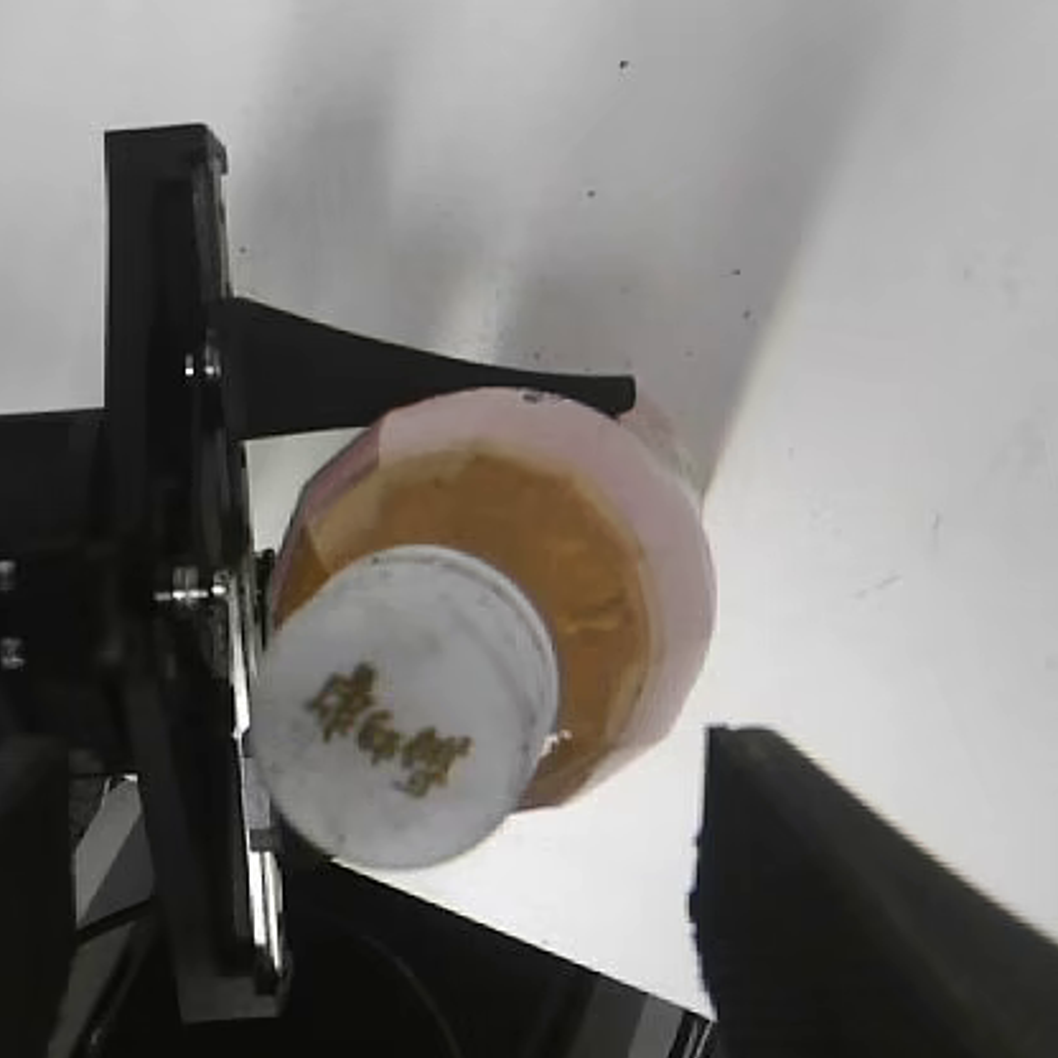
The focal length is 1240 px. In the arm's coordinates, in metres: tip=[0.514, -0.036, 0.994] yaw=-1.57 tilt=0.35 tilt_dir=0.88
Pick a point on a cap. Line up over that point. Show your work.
Cap: pixel (398, 708)
Spot straight below the gripper: (388, 825)
Offset right in the picture ≈ 0.002 m
Offset up in the picture ≈ 0.014 m
Picture right, in the arm's axes = (cos(yaw), sin(yaw)) = (cos(-1.57), sin(-1.57)) = (0.001, -1.000)
Picture up, in the arm's axes = (-sin(yaw), cos(yaw)) = (1.000, 0.001)
Move = offset right * picture right + offset up * picture up = 0.002 * (0.001, -1.000) + 0.014 * (1.000, 0.001) = (0.014, -0.002) m
New position = tip + move = (0.514, -0.036) + (0.014, -0.002) = (0.528, -0.038) m
Length of the move = sqrt(0.014^2 + (-0.002)^2) = 0.014 m
Already lined up (within 0.02 m)? 0.014 < 0.02, so yes
